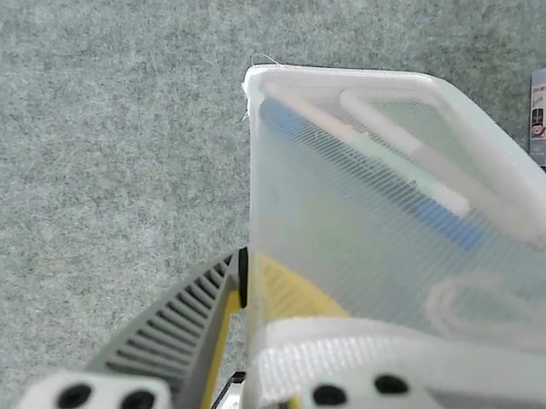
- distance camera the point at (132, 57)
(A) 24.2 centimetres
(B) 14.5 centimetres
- A
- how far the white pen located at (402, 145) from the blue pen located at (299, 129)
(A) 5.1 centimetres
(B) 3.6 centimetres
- A
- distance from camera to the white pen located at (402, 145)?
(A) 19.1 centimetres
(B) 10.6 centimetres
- A
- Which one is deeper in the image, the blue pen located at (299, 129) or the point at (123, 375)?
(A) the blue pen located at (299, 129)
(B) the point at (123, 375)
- A
